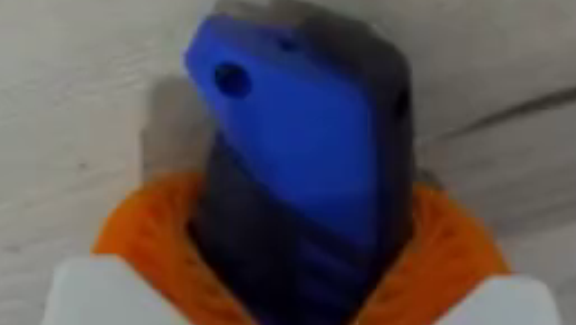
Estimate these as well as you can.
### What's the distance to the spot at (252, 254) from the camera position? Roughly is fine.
17 cm

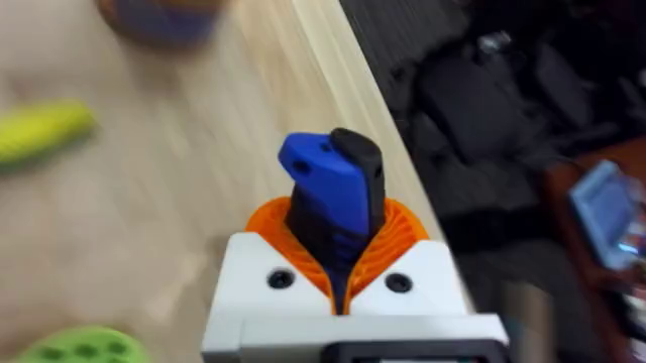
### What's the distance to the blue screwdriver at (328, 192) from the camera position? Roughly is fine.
15 cm

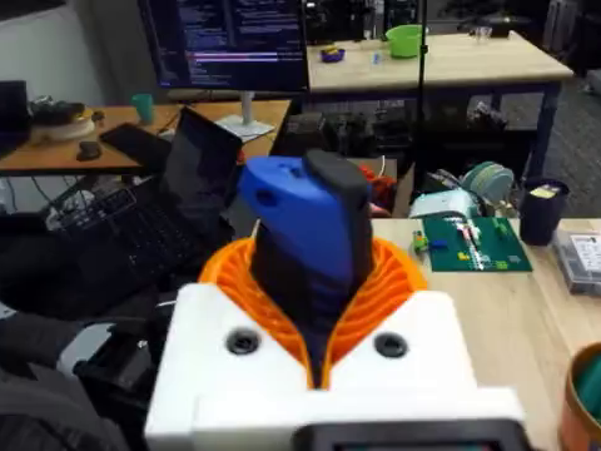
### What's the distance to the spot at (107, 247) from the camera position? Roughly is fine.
93 cm

